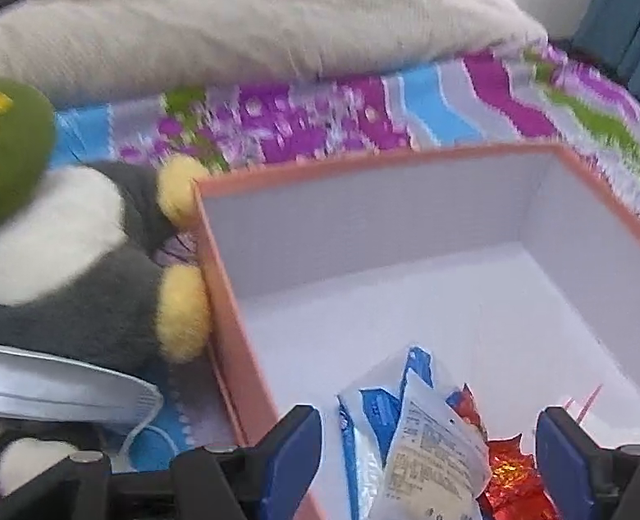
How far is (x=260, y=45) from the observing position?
2.053 ft

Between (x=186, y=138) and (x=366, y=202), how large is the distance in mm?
234

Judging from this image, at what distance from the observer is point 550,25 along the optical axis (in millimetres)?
2153

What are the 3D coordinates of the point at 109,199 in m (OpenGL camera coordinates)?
(-0.142, 0.040, -0.395)

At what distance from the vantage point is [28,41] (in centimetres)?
53.0

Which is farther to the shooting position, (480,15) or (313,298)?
(480,15)

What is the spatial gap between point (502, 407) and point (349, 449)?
12.2 cm

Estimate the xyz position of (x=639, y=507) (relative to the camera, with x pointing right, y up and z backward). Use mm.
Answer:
(45, -36, -75)

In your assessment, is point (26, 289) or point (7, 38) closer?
point (26, 289)

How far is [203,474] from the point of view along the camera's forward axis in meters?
0.095

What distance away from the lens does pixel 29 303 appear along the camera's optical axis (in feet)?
1.090

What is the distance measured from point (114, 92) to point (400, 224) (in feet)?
1.030

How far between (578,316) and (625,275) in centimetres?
7.1

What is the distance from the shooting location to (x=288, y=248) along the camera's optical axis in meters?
0.453

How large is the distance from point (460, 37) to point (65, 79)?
51.1 centimetres

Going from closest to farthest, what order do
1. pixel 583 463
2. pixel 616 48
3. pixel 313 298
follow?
pixel 583 463 < pixel 313 298 < pixel 616 48

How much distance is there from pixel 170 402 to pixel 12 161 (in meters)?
0.186

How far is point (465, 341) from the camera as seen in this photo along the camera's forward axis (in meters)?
0.466

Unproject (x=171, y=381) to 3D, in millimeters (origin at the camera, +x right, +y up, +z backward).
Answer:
(-104, -82, -410)

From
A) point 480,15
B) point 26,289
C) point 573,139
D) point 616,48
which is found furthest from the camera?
point 616,48

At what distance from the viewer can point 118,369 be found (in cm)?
34.1

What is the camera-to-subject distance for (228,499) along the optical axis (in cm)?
8.6

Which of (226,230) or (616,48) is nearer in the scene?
(226,230)
